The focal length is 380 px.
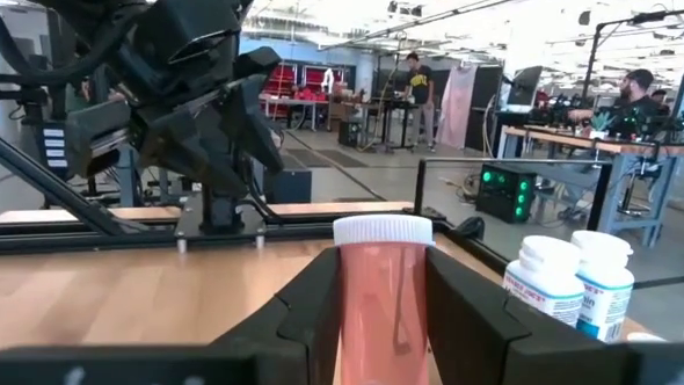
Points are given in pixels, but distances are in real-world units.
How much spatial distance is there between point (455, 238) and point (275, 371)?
1.946 ft

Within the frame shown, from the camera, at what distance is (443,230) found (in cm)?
62.8

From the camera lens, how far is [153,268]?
1.559ft

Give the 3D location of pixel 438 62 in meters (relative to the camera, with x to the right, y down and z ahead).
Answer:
(1.392, -1.873, 5.322)

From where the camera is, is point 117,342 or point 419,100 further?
point 419,100

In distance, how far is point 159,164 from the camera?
29.4 cm

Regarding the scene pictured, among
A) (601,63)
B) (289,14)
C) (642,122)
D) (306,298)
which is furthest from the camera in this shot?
(289,14)

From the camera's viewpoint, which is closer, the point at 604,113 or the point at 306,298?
the point at 306,298

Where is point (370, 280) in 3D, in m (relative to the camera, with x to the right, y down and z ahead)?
(0.008, 0.023, 0.098)

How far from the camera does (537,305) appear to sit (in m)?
0.262

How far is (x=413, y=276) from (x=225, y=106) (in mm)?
281

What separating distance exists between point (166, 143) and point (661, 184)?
3870 millimetres

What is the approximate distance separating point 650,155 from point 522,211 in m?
1.079

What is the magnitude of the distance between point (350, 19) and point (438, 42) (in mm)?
1276

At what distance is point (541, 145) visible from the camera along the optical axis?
3.604m

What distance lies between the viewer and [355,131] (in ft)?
17.459

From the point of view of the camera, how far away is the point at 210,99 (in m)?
0.312

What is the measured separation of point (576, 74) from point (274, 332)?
515.5cm

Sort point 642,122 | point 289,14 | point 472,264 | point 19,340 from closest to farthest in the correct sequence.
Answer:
point 19,340 → point 472,264 → point 642,122 → point 289,14

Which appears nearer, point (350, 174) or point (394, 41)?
point (350, 174)

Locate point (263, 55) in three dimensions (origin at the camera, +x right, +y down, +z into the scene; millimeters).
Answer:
(-72, -127, 345)

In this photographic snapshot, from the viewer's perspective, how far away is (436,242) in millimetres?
590

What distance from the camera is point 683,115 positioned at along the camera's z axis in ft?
9.668
